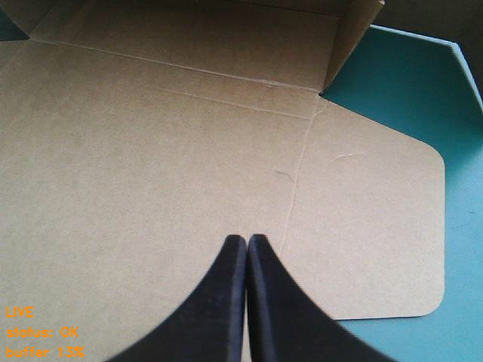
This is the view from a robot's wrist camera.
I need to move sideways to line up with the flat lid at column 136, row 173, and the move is 0.077m to the left.
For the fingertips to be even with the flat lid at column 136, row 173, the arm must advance 0.147m.
